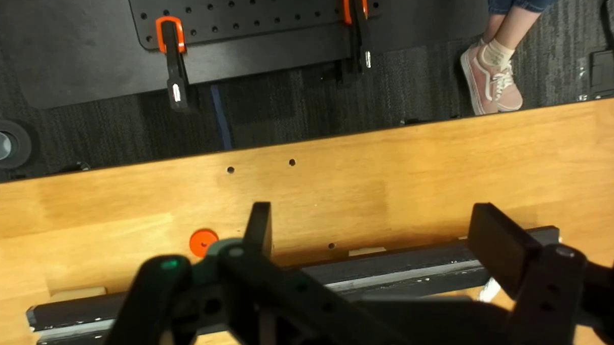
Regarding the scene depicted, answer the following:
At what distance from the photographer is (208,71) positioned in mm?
468

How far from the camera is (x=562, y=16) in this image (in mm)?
1358

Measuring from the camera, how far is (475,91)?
1291mm

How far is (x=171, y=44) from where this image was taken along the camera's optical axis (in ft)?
1.441

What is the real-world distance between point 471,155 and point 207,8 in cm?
40.5

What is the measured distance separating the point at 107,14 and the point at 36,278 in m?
0.340

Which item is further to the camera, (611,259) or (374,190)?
(611,259)

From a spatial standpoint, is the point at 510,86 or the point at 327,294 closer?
the point at 327,294

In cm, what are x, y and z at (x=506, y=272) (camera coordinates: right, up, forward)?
(7.1, -3.6, 13.3)

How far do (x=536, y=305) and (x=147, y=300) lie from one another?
9.2 centimetres

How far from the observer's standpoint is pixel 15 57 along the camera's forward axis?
1.420 ft

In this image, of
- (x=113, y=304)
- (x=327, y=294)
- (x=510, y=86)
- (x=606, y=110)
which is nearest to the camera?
(x=327, y=294)

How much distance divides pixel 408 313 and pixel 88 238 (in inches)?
19.14

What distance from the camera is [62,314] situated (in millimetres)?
423

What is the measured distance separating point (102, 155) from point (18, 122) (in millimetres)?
243

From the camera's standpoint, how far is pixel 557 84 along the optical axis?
139.5 cm

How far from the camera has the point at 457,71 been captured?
1.313m

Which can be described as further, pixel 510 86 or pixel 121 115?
pixel 510 86

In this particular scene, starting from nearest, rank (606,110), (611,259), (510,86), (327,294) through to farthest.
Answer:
(327,294) → (606,110) → (611,259) → (510,86)

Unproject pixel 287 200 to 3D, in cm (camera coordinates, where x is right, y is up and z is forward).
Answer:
(-2.6, -3.7, 50.1)

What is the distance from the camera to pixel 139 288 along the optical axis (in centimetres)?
9.6

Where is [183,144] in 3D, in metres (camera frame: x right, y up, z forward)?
(-0.398, 0.089, 1.192)

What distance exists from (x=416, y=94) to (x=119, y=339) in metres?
1.330
